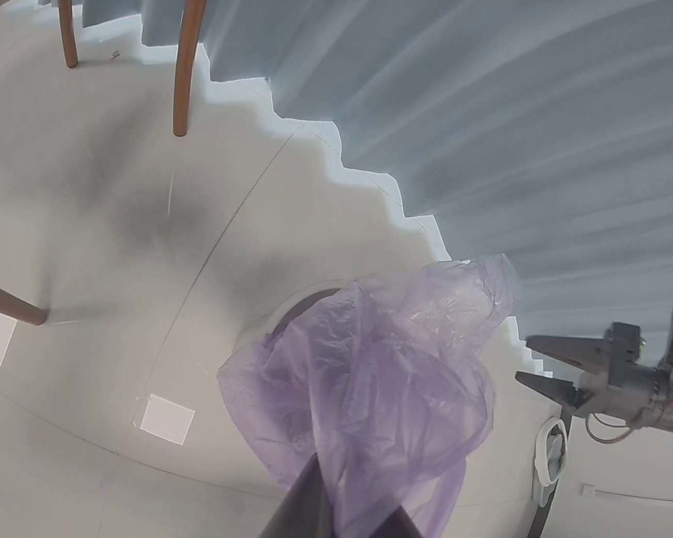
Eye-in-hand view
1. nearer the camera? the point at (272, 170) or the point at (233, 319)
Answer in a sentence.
Pretty sure it's the point at (233, 319).
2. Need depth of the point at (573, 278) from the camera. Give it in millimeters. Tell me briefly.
Depth: 589 mm.
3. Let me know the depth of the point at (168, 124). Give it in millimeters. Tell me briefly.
Estimated at 459 mm.
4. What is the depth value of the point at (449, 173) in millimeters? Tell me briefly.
Roughly 586 mm from the viewpoint.
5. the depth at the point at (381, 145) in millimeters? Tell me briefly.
554 mm from the camera.
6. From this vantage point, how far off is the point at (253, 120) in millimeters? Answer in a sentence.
It's about 562 mm away.
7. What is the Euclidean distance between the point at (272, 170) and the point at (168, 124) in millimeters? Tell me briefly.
Estimated: 237 mm.
